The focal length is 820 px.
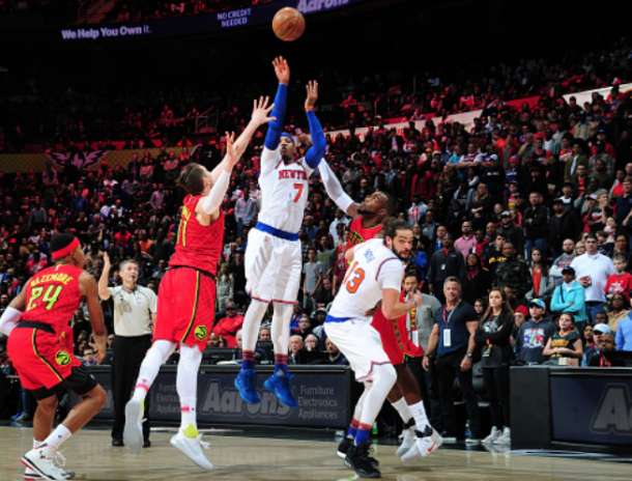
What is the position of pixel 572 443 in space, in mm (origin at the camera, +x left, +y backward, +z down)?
(-2874, -9211, 2270)

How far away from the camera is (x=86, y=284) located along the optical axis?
6926mm

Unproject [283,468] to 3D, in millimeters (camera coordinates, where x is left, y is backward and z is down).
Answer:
(302, -7605, 2104)

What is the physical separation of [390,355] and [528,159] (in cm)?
866

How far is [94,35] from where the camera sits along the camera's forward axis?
32.0 metres

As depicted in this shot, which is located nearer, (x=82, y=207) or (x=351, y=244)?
(x=351, y=244)

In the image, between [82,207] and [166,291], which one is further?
[82,207]

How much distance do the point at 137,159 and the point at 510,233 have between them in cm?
1579

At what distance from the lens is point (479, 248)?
14.5 meters

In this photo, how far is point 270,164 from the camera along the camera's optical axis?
8.28m

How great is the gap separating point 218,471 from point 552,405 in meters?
4.12

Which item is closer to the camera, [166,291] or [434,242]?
[166,291]

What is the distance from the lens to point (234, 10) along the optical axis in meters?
29.9

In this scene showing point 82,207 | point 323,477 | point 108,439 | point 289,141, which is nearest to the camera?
point 323,477

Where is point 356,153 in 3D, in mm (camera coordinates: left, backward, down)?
(-1035, -20781, -2187)

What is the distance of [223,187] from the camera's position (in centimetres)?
697

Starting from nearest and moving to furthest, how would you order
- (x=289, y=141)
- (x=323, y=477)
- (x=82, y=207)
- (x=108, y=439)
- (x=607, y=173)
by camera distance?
(x=323, y=477) < (x=289, y=141) < (x=108, y=439) < (x=607, y=173) < (x=82, y=207)

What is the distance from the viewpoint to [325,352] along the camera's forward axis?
1288 cm

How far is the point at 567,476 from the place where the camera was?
6887 mm

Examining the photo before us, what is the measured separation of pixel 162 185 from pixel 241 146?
16.4 m

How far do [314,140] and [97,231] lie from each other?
1535 cm

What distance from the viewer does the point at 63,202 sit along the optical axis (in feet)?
85.6

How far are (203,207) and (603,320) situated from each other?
21.6ft
